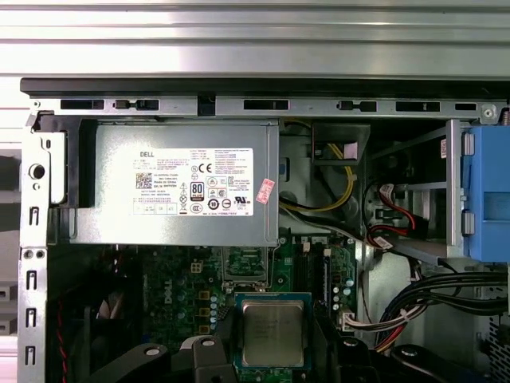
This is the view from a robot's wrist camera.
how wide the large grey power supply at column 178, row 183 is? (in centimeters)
7.7cm
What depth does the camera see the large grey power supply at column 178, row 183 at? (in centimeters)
19.9cm
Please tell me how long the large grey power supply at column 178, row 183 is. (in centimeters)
11.5cm
